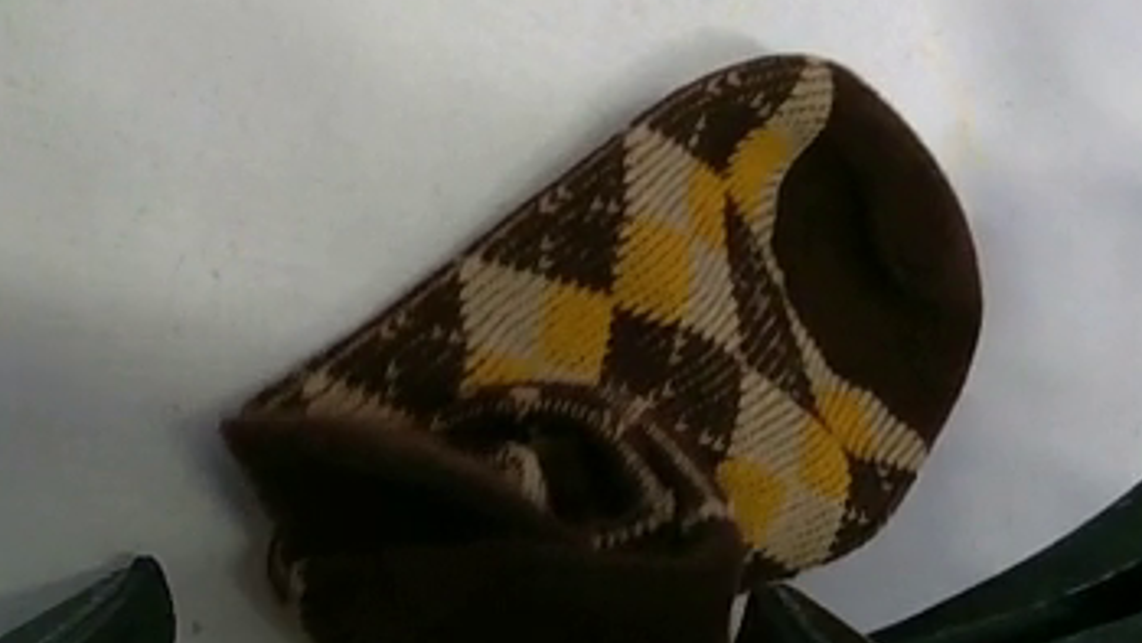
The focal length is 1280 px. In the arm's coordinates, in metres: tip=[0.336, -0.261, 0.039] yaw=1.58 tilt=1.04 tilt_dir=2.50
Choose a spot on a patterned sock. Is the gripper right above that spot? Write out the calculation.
Patterned sock: pixel (690, 370)
Where the gripper would land: (421, 596)
Error right in the picture: about 0.056 m
Error up in the picture: about 0.024 m
Picture right, in the arm's axes = (cos(yaw), sin(yaw)) = (cos(1.58), sin(1.58)) = (-0.009, 1.000)
Picture up, in the arm's axes = (-sin(yaw), cos(yaw)) = (-1.000, -0.009)
Move = error right * picture right + error up * picture up = 0.056 * (-0.009, 1.000) + 0.024 * (-1.000, -0.009) = (-0.025, 0.056) m
Target = tip + move = (0.336, -0.261) + (-0.025, 0.056) = (0.311, -0.205) m
Distance to move = sqrt((-0.025)^2 + 0.056^2) = 0.061 m
Lined up (within 0.02 m)? 0.061 >= 0.02, so no
